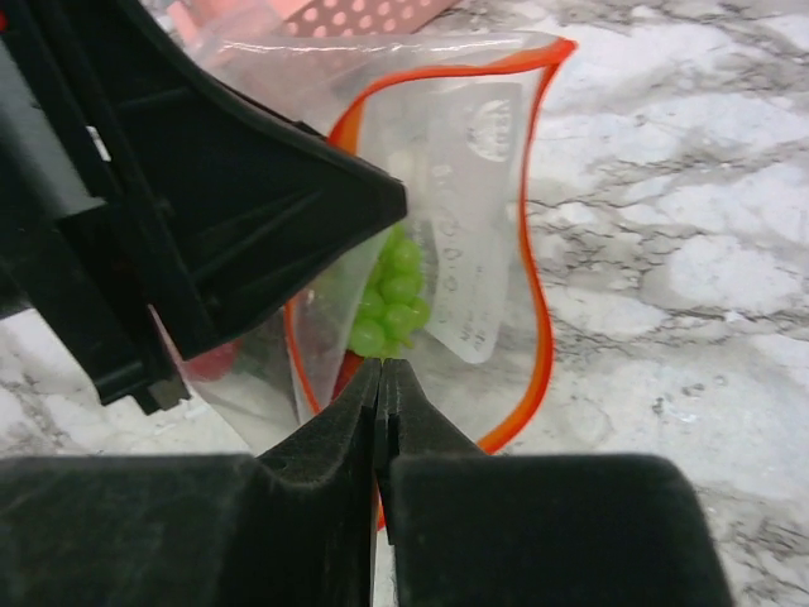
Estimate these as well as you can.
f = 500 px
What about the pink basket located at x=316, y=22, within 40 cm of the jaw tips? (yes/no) Yes.
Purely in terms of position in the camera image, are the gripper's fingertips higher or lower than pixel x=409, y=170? Lower.
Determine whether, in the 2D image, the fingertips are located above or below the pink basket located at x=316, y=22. Below.
